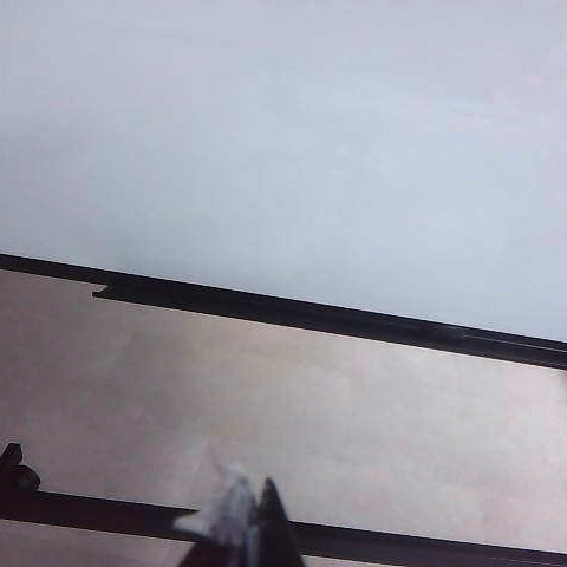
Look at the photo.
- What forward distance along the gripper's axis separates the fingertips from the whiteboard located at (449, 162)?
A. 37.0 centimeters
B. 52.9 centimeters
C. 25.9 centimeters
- A
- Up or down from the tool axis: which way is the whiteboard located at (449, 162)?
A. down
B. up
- A
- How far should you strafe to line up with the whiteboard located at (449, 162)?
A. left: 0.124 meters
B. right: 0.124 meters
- B
